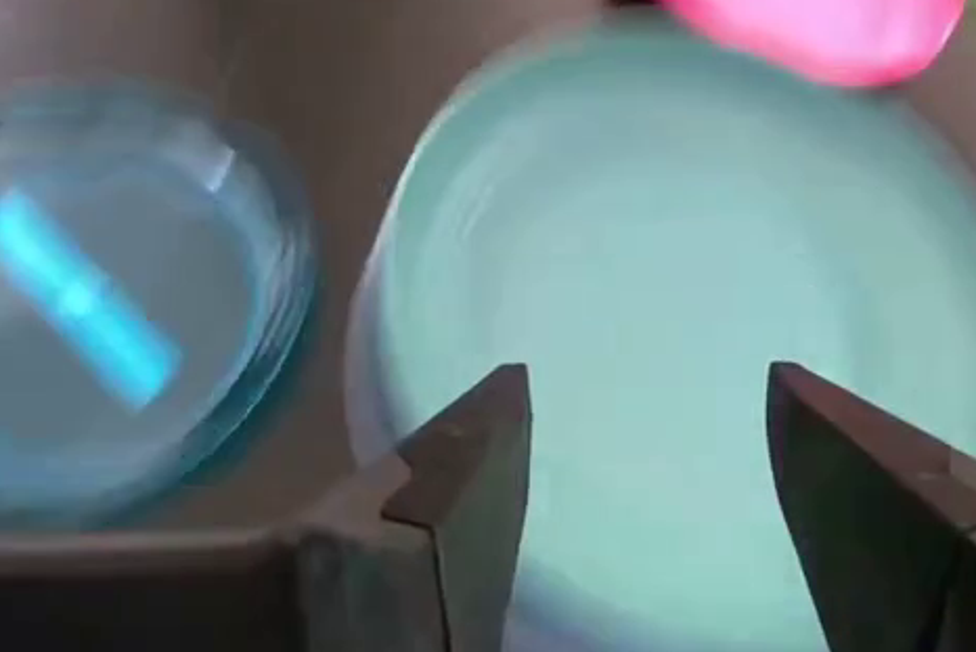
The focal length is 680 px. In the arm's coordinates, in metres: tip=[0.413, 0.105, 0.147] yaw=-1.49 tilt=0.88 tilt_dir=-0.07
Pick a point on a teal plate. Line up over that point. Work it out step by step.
Teal plate: at (677, 219)
Spot straight below the gripper: (537, 552)
Gap right in the image ~ 0.057 m
Gap up in the image ~ 0.141 m
Image right, in the arm's axes = (cos(yaw), sin(yaw)) = (cos(-1.49), sin(-1.49)) = (0.081, -0.997)
Image up, in the arm's axes = (-sin(yaw), cos(yaw)) = (0.997, 0.081)
Move = gap right * image right + gap up * image up = 0.057 * (0.081, -0.997) + 0.141 * (0.997, 0.081) = (0.145, -0.045) m
Target = tip + move = (0.413, 0.105) + (0.145, -0.045) = (0.558, 0.060) m
Distance to move = sqrt(0.145**2 + (-0.045)**2) = 0.152 m
Already lined up (within 0.02 m)? 0.152 >= 0.02, so no
